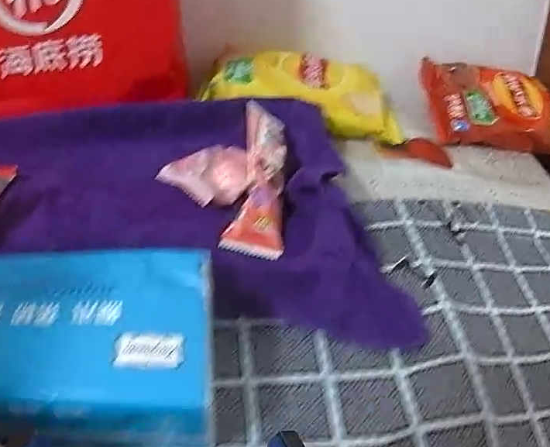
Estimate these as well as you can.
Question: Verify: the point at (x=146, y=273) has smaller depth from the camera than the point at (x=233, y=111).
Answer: Yep

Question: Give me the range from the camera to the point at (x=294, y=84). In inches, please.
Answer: ~18in

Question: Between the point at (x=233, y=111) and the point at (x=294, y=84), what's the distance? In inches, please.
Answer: ~3in

